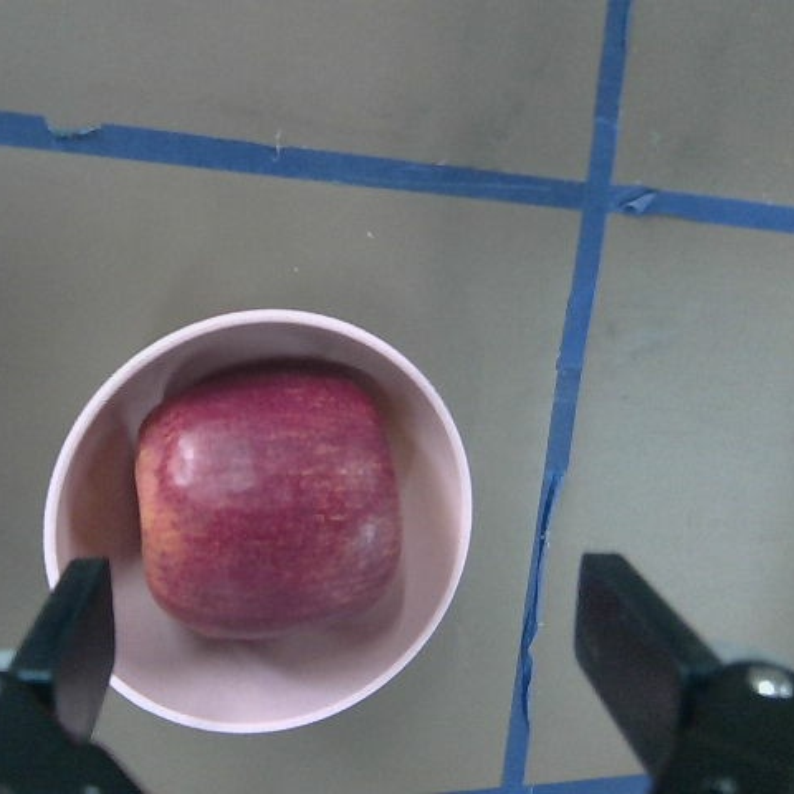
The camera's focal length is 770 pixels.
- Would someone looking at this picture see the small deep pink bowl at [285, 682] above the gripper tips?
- No.
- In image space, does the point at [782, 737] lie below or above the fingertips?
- Below.
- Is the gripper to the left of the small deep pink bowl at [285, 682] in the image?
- No.
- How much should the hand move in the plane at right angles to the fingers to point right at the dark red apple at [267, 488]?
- Left: 0.02 meters / up: 0.01 meters.
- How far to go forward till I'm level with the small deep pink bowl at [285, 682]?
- About 0.07 meters.
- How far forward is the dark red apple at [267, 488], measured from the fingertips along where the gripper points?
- About 0.04 meters.
